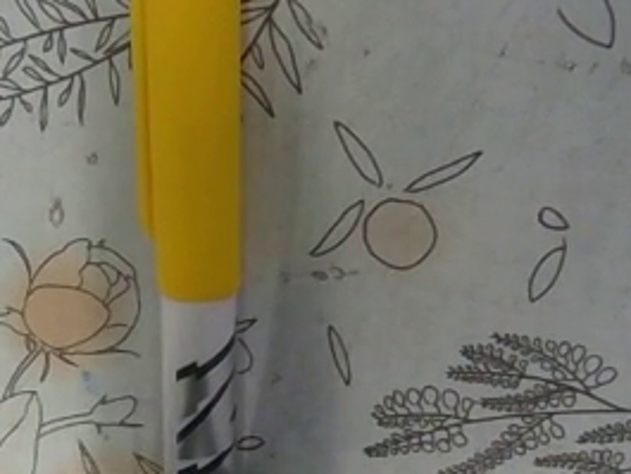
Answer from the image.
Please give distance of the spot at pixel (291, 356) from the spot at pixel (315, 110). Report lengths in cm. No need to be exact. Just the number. 3
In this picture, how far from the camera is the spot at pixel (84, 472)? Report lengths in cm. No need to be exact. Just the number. 15
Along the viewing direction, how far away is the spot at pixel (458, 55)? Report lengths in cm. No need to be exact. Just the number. 13
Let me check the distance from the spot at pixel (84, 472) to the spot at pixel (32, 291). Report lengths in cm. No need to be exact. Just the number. 3
